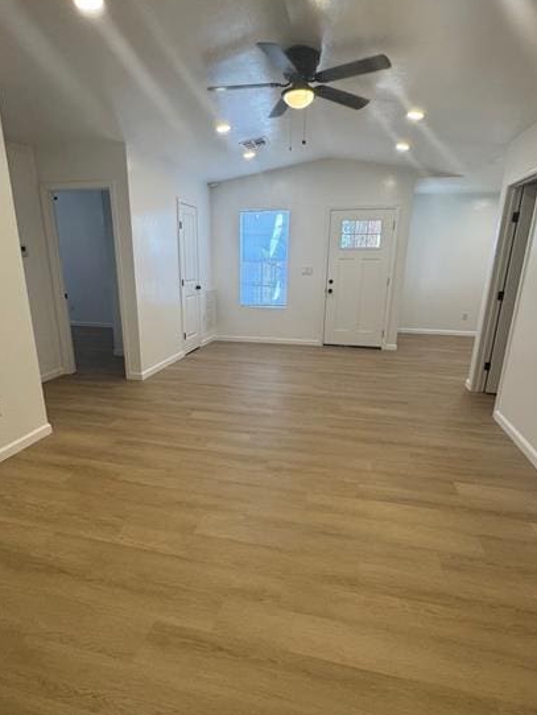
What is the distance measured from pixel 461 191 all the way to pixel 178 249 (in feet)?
16.4

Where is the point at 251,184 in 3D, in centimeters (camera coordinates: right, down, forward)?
(-29, -265, 652)

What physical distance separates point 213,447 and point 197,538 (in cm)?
108

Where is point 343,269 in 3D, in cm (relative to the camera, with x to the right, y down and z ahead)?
(113, -132, 647)

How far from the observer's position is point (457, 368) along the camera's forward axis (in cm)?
556

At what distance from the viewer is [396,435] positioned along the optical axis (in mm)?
3421

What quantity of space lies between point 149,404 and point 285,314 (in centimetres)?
335

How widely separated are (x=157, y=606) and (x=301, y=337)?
543 cm

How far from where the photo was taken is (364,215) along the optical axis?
628 centimetres

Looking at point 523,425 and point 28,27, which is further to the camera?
point 523,425

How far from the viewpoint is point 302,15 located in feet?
7.61

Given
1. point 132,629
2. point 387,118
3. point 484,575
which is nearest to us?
point 132,629

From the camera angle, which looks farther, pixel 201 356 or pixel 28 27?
pixel 201 356

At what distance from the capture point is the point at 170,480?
8.63 feet

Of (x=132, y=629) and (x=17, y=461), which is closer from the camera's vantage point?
(x=132, y=629)

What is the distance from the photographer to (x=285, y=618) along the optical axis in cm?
162

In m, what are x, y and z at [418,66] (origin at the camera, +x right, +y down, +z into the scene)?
(0.97, -1.89, 2.87)

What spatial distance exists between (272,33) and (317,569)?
9.65 ft

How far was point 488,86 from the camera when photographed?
304cm

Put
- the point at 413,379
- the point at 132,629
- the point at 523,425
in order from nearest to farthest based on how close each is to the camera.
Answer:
the point at 132,629, the point at 523,425, the point at 413,379

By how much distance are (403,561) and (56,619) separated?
1.59 m

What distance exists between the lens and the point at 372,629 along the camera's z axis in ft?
5.20

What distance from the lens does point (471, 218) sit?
748 centimetres
